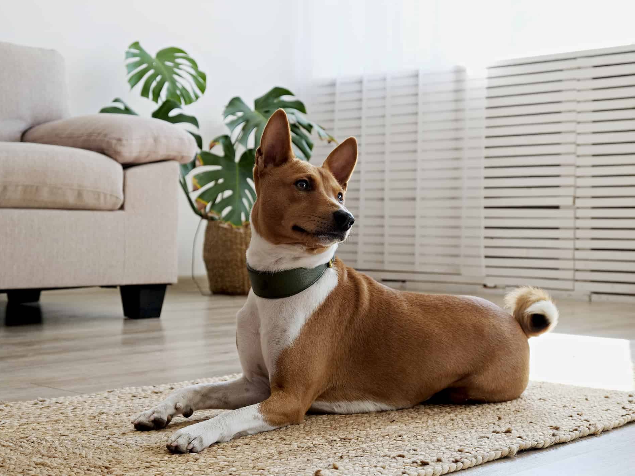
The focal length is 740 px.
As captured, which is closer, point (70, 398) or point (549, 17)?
point (70, 398)

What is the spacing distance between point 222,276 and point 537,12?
2.46 metres

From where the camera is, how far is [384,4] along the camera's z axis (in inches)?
198

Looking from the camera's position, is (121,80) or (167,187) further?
(121,80)

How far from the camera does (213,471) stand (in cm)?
111

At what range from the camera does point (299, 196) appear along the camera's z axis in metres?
1.41

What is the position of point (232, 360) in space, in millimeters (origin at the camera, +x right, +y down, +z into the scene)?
(-249, 360, 2168)

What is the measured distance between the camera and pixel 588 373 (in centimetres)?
202

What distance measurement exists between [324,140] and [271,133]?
3.68m

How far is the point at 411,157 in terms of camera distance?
16.2 ft

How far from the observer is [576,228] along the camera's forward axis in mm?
4367

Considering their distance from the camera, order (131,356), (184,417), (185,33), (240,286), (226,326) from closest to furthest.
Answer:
1. (184,417)
2. (131,356)
3. (226,326)
4. (240,286)
5. (185,33)

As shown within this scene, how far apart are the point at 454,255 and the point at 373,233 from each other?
624mm

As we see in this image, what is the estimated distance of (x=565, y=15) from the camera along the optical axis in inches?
172

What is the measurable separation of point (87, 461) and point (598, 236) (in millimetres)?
3716

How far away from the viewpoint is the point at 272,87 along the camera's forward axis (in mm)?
5506

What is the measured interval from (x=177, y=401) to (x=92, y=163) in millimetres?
1540

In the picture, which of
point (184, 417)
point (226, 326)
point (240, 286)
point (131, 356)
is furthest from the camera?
point (240, 286)

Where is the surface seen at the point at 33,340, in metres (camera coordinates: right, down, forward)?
(-0.94, 0.34, 2.46)

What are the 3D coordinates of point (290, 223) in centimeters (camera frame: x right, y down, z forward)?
(-5, -3, 138)

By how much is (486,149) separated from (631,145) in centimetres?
87

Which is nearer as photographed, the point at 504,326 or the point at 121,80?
the point at 504,326

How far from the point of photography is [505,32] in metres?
4.56
